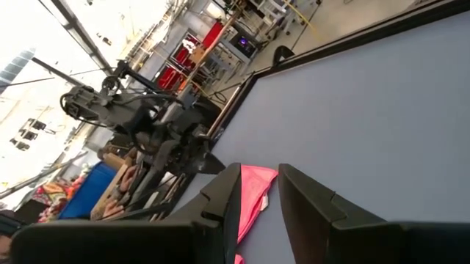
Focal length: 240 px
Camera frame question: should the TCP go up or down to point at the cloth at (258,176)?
Shift down.
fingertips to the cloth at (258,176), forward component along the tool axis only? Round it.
26 centimeters.
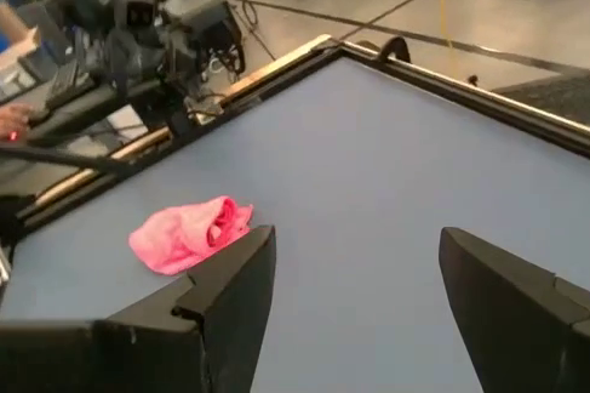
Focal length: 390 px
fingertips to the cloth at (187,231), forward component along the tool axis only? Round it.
34 centimeters.
